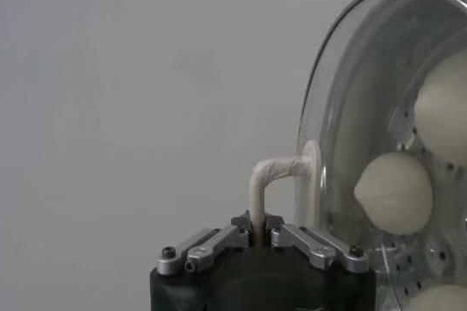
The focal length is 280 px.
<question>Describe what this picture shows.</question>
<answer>A robot gripper is at the handle of a clear lid, with pale round buns on a metal surface with holes visible through it, against a plain grey background.</answer>
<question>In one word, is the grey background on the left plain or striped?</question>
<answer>Plain</answer>
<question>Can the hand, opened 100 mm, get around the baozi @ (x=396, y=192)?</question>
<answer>Yes.</answer>
